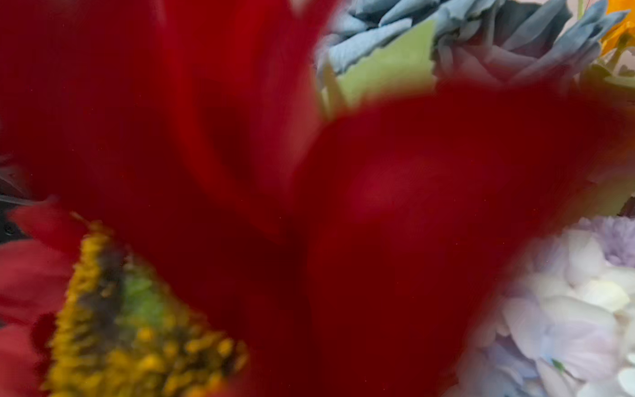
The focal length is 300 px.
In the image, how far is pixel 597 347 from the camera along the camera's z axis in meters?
0.08

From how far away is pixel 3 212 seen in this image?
0.17m

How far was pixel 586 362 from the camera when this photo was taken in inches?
3.24

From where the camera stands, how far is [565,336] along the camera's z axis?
0.09 metres

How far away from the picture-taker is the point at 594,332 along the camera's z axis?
0.280 ft

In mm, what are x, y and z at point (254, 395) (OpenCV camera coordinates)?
(-13, 40, 64)

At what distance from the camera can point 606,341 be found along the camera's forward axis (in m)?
0.08

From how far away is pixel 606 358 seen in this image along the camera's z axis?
3.18 inches

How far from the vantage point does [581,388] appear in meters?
0.08

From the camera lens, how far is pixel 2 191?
0.17 meters
